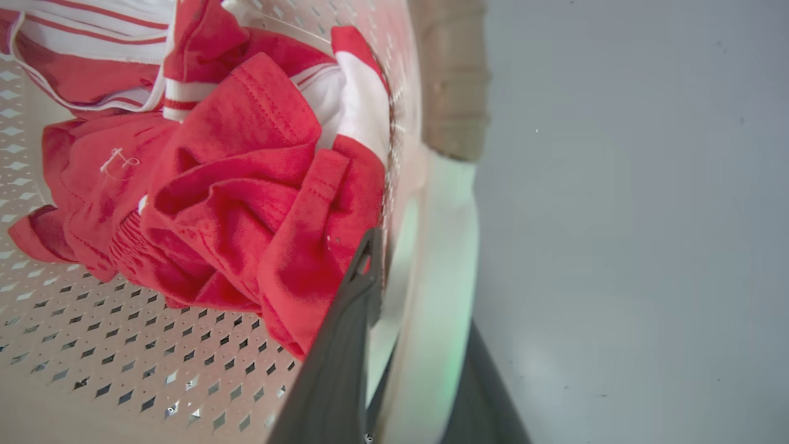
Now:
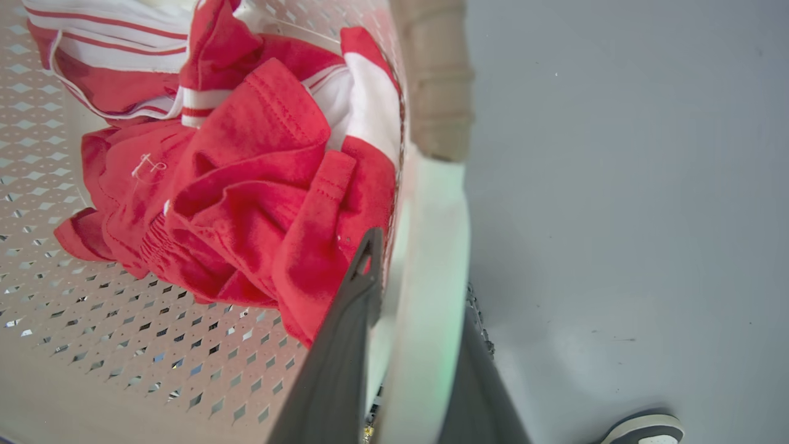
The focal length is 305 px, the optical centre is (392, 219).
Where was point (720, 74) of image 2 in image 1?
[701, 136]
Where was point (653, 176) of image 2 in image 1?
[631, 235]
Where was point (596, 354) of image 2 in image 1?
[568, 408]
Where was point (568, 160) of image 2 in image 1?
[546, 216]
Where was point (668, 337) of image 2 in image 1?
[639, 391]
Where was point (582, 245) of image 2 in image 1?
[558, 301]
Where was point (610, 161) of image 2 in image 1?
[589, 219]
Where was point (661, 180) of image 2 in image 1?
[638, 240]
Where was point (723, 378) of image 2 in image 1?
[690, 429]
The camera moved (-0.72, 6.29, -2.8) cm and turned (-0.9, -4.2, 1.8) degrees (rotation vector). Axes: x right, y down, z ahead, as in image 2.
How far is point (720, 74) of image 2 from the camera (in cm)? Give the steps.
In image 1: (701, 136)
Lens distortion: too large to triangulate
Estimated depth ≈ 36.5 cm
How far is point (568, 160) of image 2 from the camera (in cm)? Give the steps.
In image 1: (546, 216)
Lens distortion: small
Corrected for the turn = (546, 216) rotated by (0.9, 4.2, -1.8) degrees = (575, 206)
Parallax in y = 206 - 160 = 46 px
Pixels from centre = 206 - 219 = -13 px
Depth = (focal length · move down - pixels from centre · move ahead) / parallax = (305 · 6.29 - (-13) · (-2.8)) / 46 = (1918.45 - 36.4) / 46 = 1882.05 / 46 = 40.9 cm
